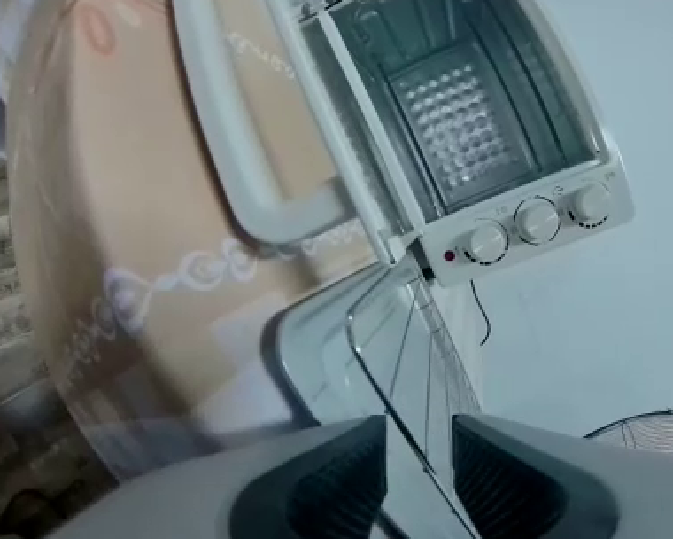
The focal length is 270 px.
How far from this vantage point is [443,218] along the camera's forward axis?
287 mm

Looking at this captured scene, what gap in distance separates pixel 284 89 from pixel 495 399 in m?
1.002

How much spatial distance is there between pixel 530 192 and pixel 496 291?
0.553m

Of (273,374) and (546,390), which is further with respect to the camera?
(546,390)

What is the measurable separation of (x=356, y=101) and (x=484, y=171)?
1.005 feet

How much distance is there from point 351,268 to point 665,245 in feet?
3.132

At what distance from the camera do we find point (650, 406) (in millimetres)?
456

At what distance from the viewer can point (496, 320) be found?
2.310 feet

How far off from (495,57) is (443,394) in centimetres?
54.7

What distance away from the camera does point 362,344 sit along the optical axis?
0.166 metres

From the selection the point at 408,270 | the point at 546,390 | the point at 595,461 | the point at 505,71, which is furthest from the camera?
the point at 546,390

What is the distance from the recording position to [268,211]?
10.8cm

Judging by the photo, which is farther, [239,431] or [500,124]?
[500,124]

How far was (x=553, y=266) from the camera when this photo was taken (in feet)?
1.958

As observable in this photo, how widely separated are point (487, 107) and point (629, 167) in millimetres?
510

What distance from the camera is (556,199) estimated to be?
217 mm

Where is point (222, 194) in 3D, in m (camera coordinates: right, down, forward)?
(-0.052, -0.033, 0.122)

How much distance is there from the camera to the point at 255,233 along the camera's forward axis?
111mm

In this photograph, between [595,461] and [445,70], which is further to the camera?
[445,70]

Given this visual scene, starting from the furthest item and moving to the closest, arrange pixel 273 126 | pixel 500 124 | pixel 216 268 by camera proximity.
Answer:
1. pixel 500 124
2. pixel 273 126
3. pixel 216 268

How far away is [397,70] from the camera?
0.470 meters

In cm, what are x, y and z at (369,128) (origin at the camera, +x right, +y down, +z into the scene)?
(3.1, -16.6, 30.0)

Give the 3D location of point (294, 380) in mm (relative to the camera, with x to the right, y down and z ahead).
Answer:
(-17, 40, 98)
